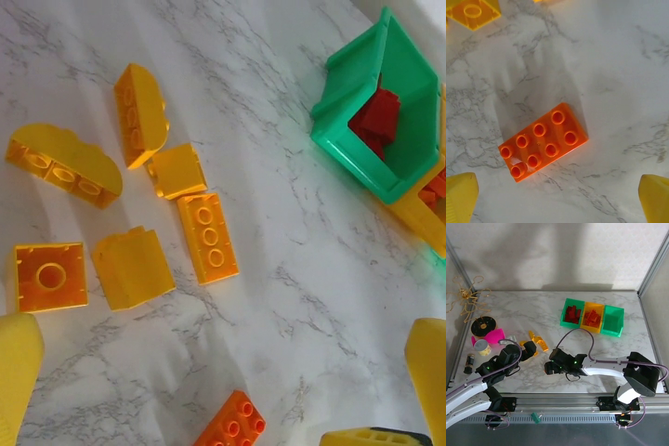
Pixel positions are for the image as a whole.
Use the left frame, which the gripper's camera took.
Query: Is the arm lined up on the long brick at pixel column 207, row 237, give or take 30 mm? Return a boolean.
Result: false
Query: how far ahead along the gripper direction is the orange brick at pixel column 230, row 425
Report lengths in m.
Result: 0.074 m
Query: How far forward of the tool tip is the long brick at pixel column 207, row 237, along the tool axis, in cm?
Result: 16.1 cm
